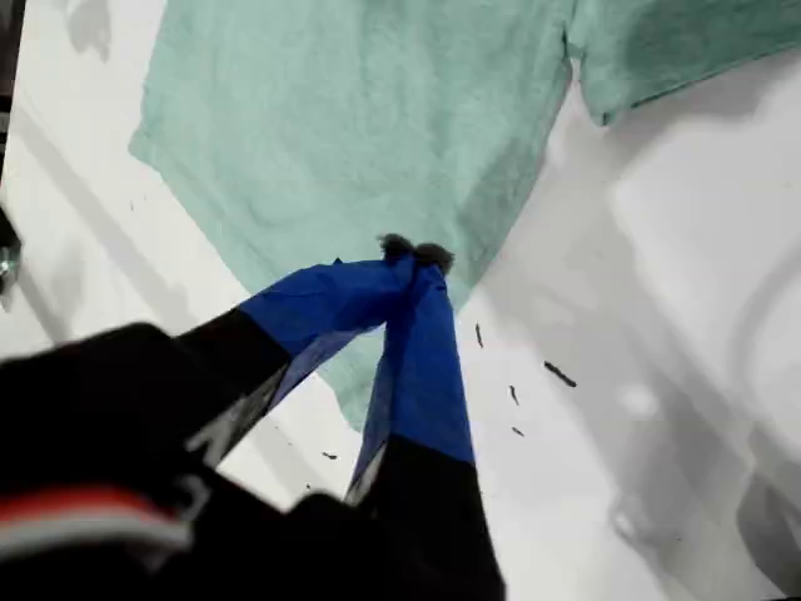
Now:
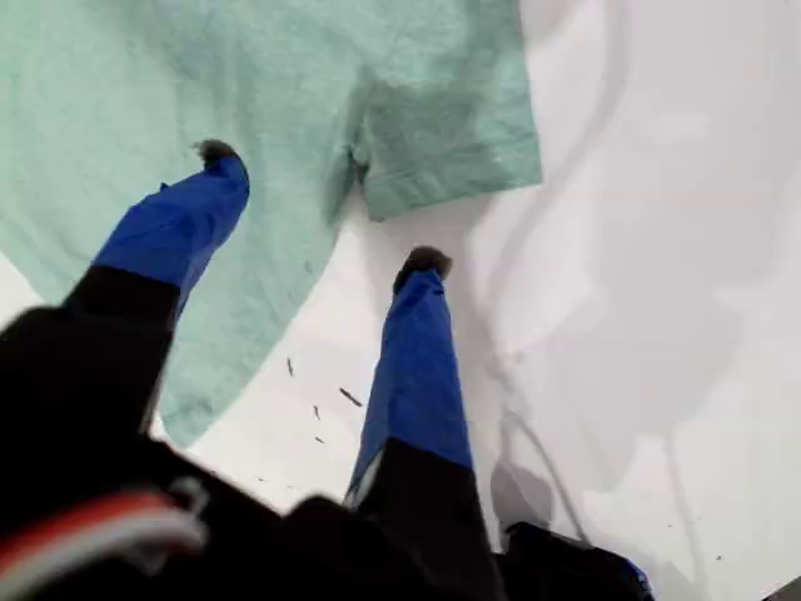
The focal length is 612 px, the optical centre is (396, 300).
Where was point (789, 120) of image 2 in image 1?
out of view
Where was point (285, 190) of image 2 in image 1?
[475, 111]
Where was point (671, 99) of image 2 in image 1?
out of view
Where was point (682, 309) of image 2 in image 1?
out of view
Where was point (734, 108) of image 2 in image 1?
out of view
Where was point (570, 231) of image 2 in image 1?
out of view
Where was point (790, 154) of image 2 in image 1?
out of view
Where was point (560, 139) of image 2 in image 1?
out of view
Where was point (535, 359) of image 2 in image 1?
out of view
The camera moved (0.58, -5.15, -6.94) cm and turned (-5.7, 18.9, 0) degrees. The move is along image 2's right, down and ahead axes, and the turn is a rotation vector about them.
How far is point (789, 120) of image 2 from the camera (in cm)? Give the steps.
Same point in image 1: out of view, so can't triangulate
Estimated depth ≈ 25.8 cm
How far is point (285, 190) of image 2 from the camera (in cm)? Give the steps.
Same point in image 1: (475, 111)
Lens distortion: small
With the camera's turn undone = (475, 111) rotated by (5.7, -18.9, 0) degrees = (270, 39)
Parallax in y = 39 − 190 = -151 px
Pixels from centre = 39 − 300 = -261 px
Depth = (focal length × move down − pixels from centre × move ahead) / parallax = (612 × (-5.15) − (-261) × (-6.94)) / (-151) = (-3151.8 − 1811.34) / (-151) = -4963.14 / (-151) = 32.9 cm
